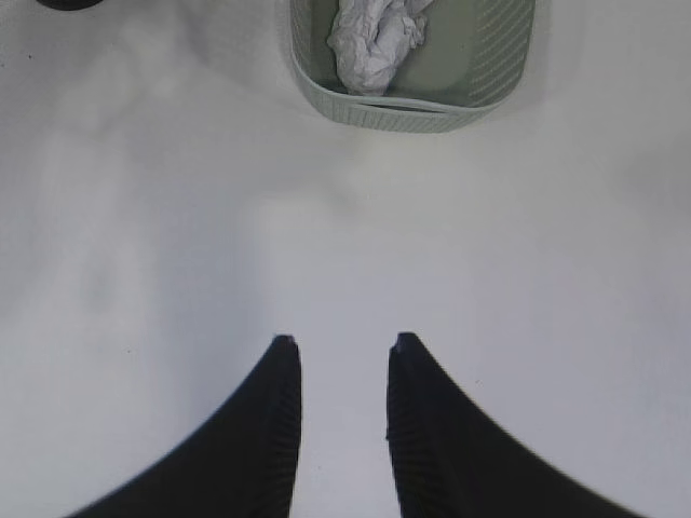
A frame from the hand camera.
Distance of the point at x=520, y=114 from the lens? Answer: It's roughly 0.424 m from the lens.
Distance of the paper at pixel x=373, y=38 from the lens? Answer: It's roughly 0.377 m from the lens.
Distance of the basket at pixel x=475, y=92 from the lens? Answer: It's roughly 0.398 m from the lens.
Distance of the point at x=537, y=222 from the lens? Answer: It's roughly 0.416 m from the lens.
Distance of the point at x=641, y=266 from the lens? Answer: It's roughly 0.418 m from the lens.
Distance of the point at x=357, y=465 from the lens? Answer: It's roughly 0.387 m from the lens.
